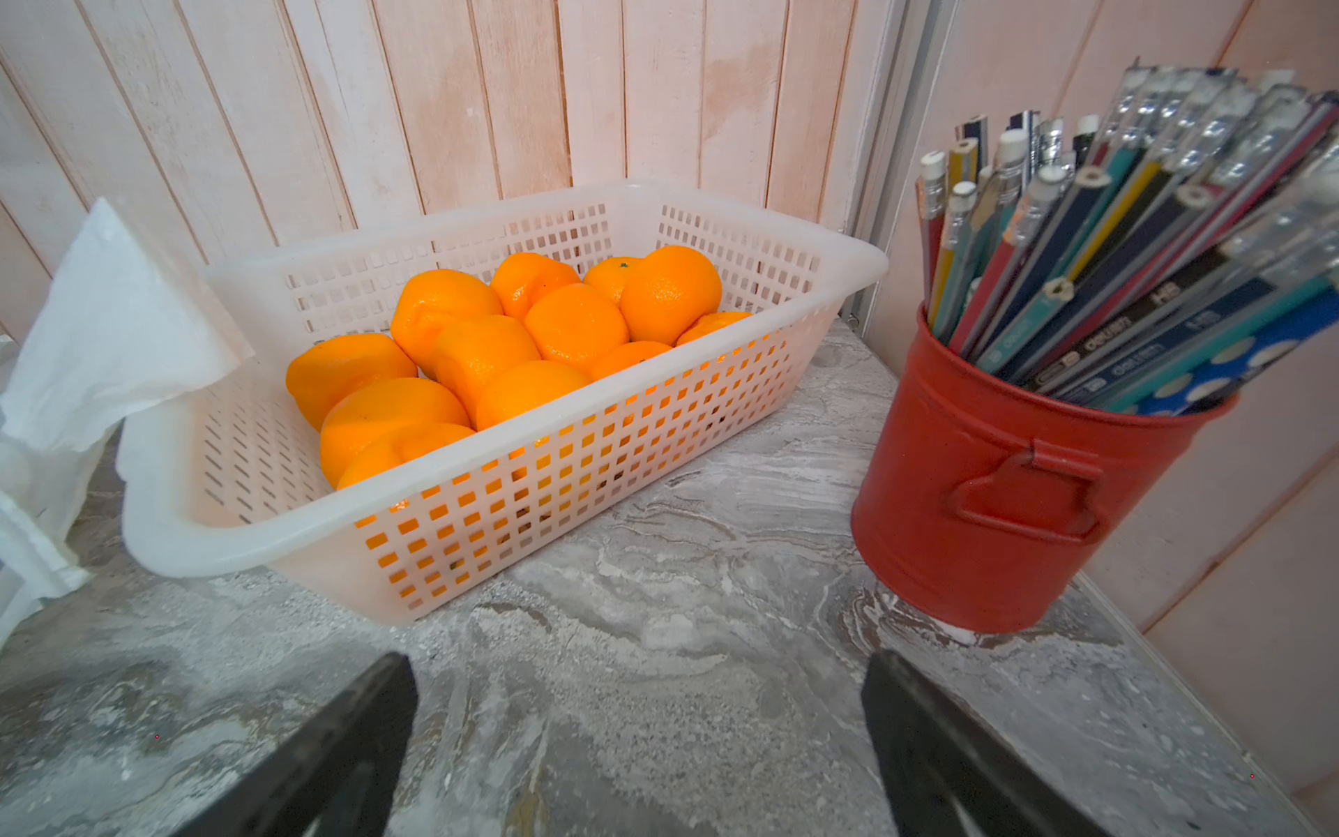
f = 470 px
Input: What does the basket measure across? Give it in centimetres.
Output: ~30.2 cm
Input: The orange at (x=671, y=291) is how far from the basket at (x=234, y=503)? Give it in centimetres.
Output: ~24.8 cm
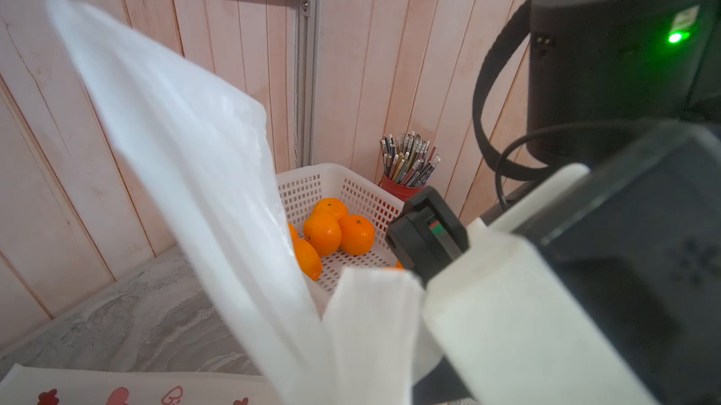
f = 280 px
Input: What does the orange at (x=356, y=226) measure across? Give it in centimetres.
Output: ~6.0 cm
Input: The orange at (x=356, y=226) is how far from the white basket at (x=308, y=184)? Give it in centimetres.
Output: ~13.2 cm
